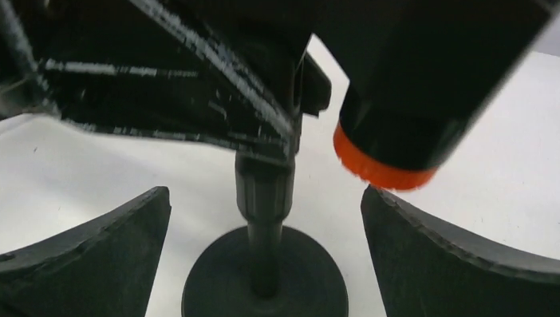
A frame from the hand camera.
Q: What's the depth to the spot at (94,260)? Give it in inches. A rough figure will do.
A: 3
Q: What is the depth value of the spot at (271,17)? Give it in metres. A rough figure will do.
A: 0.08
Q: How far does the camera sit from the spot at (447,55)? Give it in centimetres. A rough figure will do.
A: 6
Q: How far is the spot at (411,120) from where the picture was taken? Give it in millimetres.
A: 79
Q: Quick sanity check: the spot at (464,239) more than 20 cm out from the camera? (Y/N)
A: N.
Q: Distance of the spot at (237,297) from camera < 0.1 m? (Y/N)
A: N.
